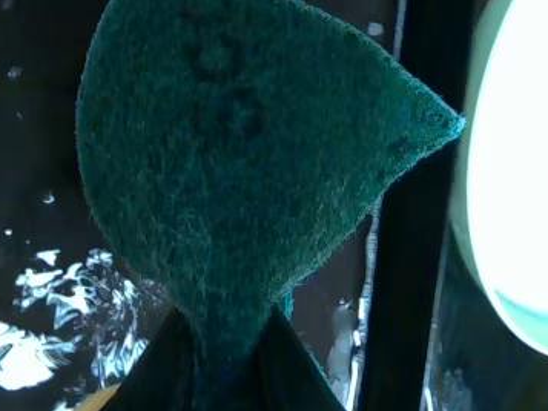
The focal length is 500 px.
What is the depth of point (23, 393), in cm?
17.3
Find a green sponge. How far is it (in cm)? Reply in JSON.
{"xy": [237, 152], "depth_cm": 7.9}
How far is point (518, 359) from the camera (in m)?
0.218
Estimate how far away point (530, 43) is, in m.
0.173
